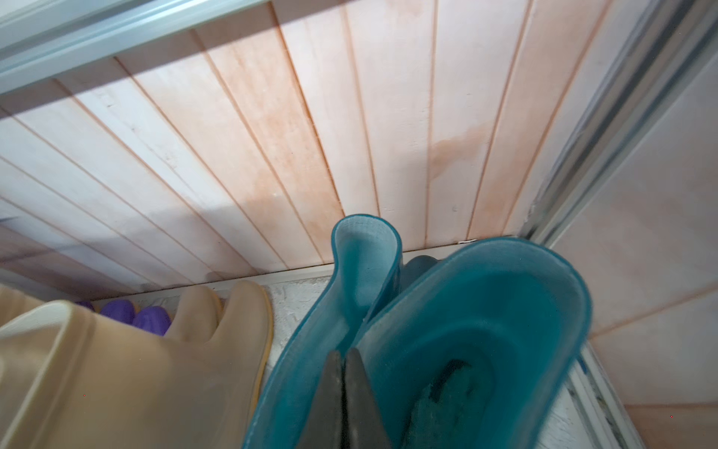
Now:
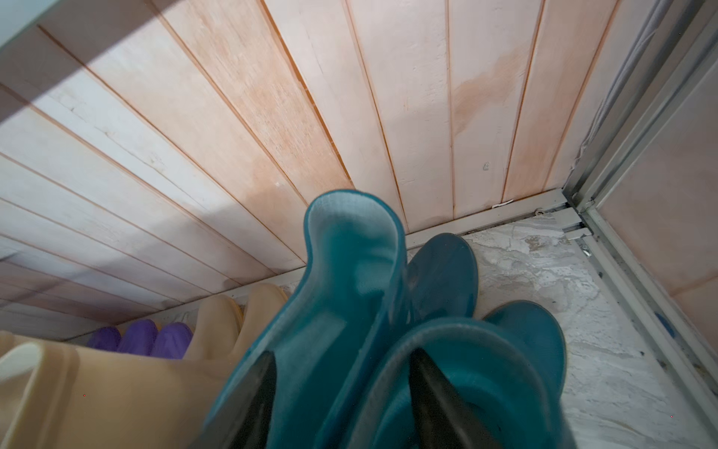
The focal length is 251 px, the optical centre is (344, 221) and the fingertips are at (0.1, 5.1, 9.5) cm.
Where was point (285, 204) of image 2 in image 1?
[279, 212]
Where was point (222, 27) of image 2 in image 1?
[253, 69]
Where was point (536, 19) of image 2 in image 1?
[497, 106]
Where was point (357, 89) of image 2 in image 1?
[355, 132]
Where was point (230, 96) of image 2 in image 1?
[248, 119]
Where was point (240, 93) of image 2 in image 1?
[258, 118]
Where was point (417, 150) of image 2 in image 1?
[398, 186]
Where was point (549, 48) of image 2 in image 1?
[508, 128]
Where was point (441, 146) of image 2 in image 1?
[419, 186]
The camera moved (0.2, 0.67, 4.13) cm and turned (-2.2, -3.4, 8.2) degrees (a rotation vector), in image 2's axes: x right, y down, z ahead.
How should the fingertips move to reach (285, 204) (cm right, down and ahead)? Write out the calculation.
In image 1: (279, 212)
Lens distortion: small
Corrected for the turn = (279, 212) rotated by (2.2, 3.4, -8.2) degrees = (293, 211)
Parallax in x = 293 − 285 = 8 px, too small to triangulate
Depth by eye ≈ 31.9 cm
Right of the camera = (x − centre x) × depth / focal length = (285 − 344) × 31.9 / 251 = -7.5 cm
Down from the camera = (y − centre y) × depth / focal length = (204 − 221) × 31.9 / 251 = -2.2 cm
Offset = (right, down, depth) − fingertips = (-7.5, -2.2, 31.9) − (0.1, 5.1, 9.5) = (-7.6, -7.3, 22.4) cm
Between the fingers? no
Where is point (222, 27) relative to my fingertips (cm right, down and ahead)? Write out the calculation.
In image 1: (253, 69)
Lens distortion: small
Corrected for the turn = (253, 69) rotated by (2.2, 3.4, -8.2) degrees = (246, 73)
Parallax in y = 73 − 27 = 46 px
Pixels from centre = 73 − 221 = -148 px
Depth = (focal length × move down − pixels from centre × move ahead) / parallax = (251 × 0.67 − (-148) × 4.13) / 46 = (168.17 − (-611.24)) / 46 = 779.41 / 46 = 16.9 cm
Right of the camera ≈ -8.2 cm
Down from the camera ≈ -12.2 cm
Offset = (right, down, depth) − fingertips = (-8.2, -12.2, 16.9) − (0.1, 5.1, 9.5) = (-8.3, -17.3, 7.4) cm
Between the fingers? no
